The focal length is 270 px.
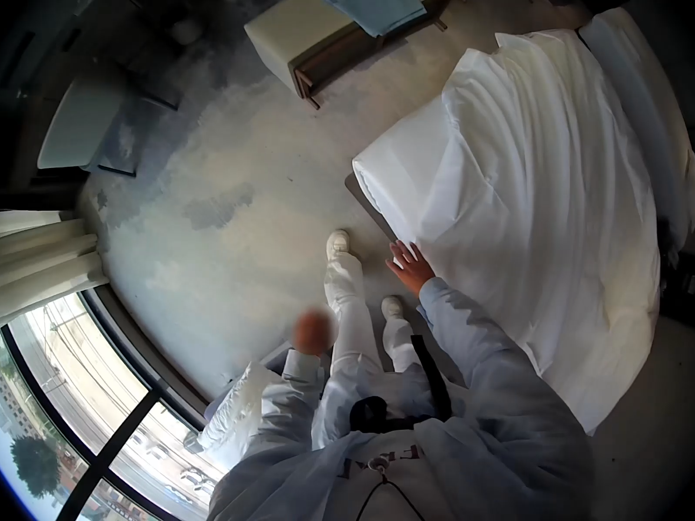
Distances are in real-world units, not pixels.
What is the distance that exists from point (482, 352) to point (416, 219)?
41.7 centimetres

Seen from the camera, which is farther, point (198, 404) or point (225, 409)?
point (198, 404)

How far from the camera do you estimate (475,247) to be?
25.96 inches

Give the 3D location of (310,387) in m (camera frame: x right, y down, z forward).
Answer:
(-0.067, 0.233, 0.444)

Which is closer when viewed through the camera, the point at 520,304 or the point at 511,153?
the point at 511,153

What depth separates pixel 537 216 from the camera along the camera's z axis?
62.6 centimetres

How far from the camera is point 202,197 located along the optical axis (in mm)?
1212

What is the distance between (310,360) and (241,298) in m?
0.992

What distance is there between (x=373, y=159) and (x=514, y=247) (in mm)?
469

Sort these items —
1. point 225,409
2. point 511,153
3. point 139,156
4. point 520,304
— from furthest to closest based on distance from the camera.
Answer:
point 139,156 > point 225,409 > point 520,304 > point 511,153

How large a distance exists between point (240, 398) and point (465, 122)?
110.2cm

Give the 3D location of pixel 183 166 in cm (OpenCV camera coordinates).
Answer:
(-86.6, -48.8, 114.5)

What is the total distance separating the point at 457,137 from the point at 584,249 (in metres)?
0.633

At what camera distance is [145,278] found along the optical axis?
1.258 metres

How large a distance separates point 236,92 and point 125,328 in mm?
1558

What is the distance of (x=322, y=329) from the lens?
1.418m

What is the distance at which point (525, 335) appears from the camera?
71.5cm

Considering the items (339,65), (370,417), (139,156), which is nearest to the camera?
(370,417)

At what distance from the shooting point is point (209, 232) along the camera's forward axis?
125.2 cm

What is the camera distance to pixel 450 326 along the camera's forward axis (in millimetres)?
430

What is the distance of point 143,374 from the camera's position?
1171 millimetres

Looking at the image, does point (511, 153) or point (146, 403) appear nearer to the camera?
point (511, 153)

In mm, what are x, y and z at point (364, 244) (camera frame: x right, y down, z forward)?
(84, -77, 1286)
